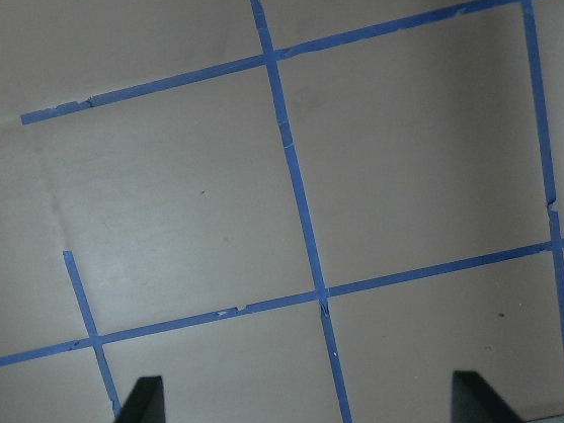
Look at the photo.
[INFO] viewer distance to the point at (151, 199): 46.7 centimeters
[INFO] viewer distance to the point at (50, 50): 44.1 centimeters
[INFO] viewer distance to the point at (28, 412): 51.5 centimeters
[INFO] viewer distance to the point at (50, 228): 47.5 centimeters
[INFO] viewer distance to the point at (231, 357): 49.9 centimeters
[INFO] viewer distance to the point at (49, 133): 45.6 centimeters
